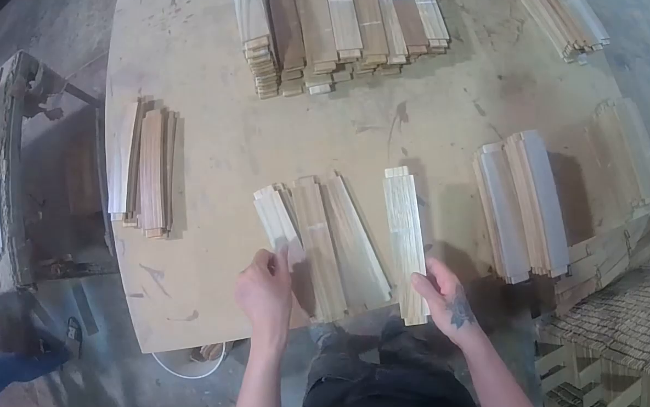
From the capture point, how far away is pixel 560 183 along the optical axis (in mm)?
585

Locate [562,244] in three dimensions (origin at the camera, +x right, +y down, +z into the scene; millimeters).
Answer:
(381, 61, 443)

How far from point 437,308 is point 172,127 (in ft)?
1.862

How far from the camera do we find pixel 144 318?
55.5cm

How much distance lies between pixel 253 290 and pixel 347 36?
0.438 m

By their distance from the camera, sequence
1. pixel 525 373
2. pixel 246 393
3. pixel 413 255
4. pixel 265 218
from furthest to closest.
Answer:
pixel 525 373
pixel 265 218
pixel 413 255
pixel 246 393

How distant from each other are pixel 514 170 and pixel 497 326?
1062mm

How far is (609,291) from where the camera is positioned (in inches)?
43.81

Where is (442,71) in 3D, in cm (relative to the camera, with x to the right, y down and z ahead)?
(22.7, -26.5, 60.3)

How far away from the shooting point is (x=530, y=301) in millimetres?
1224

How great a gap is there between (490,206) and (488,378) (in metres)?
0.287

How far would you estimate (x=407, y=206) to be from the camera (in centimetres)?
48.5

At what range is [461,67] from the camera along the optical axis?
1.979 ft

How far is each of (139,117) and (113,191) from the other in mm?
148

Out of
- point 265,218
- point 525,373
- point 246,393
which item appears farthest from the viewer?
point 525,373

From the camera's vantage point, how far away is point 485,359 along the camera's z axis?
0.385 meters

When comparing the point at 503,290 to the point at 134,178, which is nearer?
the point at 134,178

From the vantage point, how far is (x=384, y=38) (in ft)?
1.812

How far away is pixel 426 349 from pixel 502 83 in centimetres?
64.0

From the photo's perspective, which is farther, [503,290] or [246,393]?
[503,290]

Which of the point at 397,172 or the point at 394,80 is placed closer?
the point at 397,172

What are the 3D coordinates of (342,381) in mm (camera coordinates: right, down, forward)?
(27, 329, 566)

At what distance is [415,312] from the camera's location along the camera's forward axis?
481 mm
